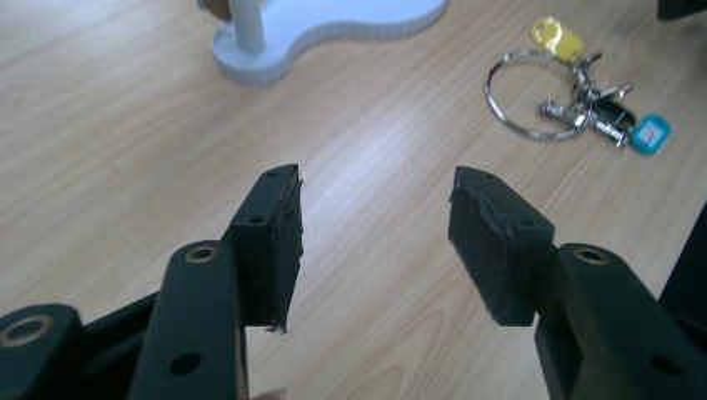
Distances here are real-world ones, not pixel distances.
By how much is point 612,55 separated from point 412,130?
22.0 cm

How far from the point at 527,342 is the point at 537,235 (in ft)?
0.537

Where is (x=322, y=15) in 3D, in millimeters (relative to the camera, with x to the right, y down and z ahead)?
(-23, -148, 291)

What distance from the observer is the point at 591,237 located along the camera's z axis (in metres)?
0.243

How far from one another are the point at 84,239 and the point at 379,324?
7.04 inches

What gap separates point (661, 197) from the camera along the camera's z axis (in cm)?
26.4

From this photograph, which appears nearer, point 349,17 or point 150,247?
point 150,247

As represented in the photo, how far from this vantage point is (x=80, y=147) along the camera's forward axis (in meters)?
0.234

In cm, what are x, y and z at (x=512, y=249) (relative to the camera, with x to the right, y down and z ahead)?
(3.5, 1.1, 7.9)

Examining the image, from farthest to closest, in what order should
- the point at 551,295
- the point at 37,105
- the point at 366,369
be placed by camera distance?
the point at 37,105
the point at 366,369
the point at 551,295

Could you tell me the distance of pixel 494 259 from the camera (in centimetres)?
8.6

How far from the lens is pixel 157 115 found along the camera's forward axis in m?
0.250

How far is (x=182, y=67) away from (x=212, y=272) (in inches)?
9.93

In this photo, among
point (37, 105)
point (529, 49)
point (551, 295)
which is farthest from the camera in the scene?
point (529, 49)

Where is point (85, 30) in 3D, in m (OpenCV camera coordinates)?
(-0.205, -0.130, 0.276)

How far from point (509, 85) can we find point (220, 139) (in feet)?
0.761

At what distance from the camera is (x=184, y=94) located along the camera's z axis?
0.260 m

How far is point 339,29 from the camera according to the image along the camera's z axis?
0.294 m

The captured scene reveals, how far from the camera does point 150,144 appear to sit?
240mm

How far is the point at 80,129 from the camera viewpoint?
0.239m

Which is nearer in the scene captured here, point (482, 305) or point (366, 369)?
point (366, 369)

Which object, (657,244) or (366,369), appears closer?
(366,369)

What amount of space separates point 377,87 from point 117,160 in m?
0.189
